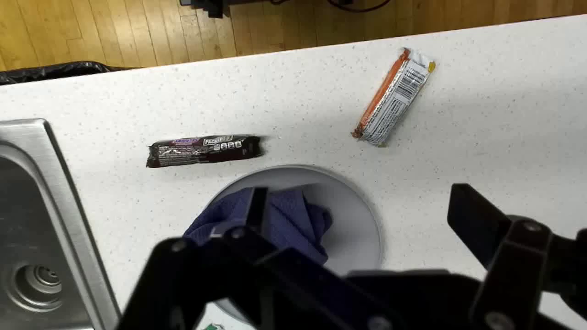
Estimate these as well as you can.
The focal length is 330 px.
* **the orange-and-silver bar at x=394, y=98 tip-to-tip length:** 120 mm
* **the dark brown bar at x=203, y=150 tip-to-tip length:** 135 mm
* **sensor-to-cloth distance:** 390 mm
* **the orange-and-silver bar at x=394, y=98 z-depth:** 393 mm
